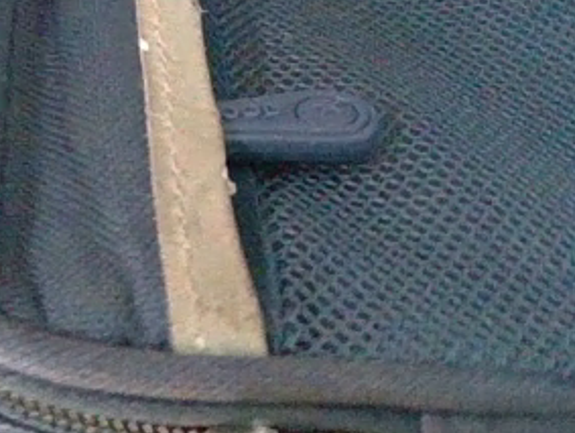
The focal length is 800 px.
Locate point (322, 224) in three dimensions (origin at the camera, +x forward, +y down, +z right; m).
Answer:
(0.100, 0.001, 0.004)

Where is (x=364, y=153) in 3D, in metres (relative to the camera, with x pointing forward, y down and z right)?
(0.104, -0.008, 0.010)

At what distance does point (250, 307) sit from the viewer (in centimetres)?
9.2

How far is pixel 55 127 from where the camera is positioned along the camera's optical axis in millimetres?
103

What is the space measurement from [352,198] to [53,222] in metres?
0.037

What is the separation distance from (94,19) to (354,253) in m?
0.049

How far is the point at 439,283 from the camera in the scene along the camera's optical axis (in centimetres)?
9.6

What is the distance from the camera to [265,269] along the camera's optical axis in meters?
0.096

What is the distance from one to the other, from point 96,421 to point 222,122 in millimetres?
41

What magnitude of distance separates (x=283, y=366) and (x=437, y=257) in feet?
0.081

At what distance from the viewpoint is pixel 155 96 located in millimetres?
104

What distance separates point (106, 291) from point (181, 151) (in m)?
0.021

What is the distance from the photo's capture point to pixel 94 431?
0.289ft

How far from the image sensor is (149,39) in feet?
0.354

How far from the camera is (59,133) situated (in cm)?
10.2

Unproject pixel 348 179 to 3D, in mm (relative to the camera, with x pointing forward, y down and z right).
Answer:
(104, -5, 8)

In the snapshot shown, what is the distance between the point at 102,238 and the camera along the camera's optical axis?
0.094m

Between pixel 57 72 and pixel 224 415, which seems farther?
pixel 57 72

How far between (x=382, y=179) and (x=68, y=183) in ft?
0.131
